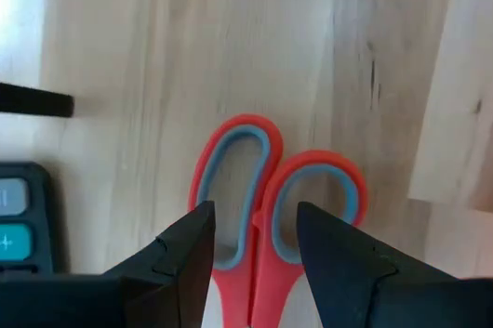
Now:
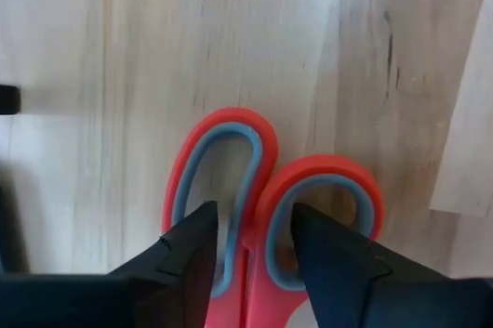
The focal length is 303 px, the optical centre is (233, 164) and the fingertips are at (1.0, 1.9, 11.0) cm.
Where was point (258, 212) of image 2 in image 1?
[267, 197]
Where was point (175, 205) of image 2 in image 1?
[199, 194]
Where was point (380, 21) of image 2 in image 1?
[365, 49]
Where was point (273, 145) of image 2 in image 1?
[279, 143]
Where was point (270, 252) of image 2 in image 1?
[275, 230]
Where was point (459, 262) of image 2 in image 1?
[433, 246]
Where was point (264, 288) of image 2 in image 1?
[271, 261]
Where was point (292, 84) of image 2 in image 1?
[296, 95]
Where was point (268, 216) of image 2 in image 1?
[276, 200]
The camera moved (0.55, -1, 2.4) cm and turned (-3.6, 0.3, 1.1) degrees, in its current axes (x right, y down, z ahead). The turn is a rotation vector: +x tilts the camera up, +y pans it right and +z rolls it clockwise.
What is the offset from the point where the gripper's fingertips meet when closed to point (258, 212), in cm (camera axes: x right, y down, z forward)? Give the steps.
In image 1: (267, 197)
Lens distortion: small
With the camera's turn undone = (267, 197) rotated by (3.6, -0.3, -1.1) degrees = (266, 177)
Disparity in y = 177 - 212 = -35 px
Pixels from centre = 177 - 164 = 13 px
Depth = (focal length * move down - pixels from centre * move ahead) / disparity = (303 * (-1) - 13 * 2.4) / (-35) = (-303 - 31.2) / (-35) = -334.2 / (-35) = 9.5 cm
Right of the camera = (x - centre x) * depth / focal length = (258 - 233) * 9.5 / 303 = 0.8 cm
Down from the camera = (y - centre y) * depth / focal length = (212 - 164) * 9.5 / 303 = 1.5 cm
Offset = (right, down, depth) - fingertips = (0.8, 1.5, 9.5) - (1.0, 1.9, 11.0) = (-0.2, -0.4, -1.5) cm
Between the fingers? yes
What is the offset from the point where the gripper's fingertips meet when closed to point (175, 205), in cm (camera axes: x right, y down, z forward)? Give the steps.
In image 1: (199, 194)
Lens distortion: small
With the camera's turn undone = (199, 194) rotated by (3.6, -0.3, -1.1) degrees = (198, 176)
Disparity in y = 176 - 205 = -29 px
Pixels from centre = 176 - 164 = 12 px
Depth = (focal length * move down - pixels from centre * move ahead) / disparity = (303 * (-1) - 12 * 2.4) / (-29) = (-303 - 28.8) / (-29) = -331.8 / (-29) = 11.4 cm
Right of the camera = (x - centre x) * depth / focal length = (175 - 233) * 11.4 / 303 = -2.2 cm
Down from the camera = (y - centre y) * depth / focal length = (205 - 164) * 11.4 / 303 = 1.5 cm
Offset = (right, down, depth) - fingertips = (-2.2, 1.5, 11.4) - (1.0, 1.9, 11.0) = (-3.2, -0.4, 0.4) cm
Between the fingers? maybe
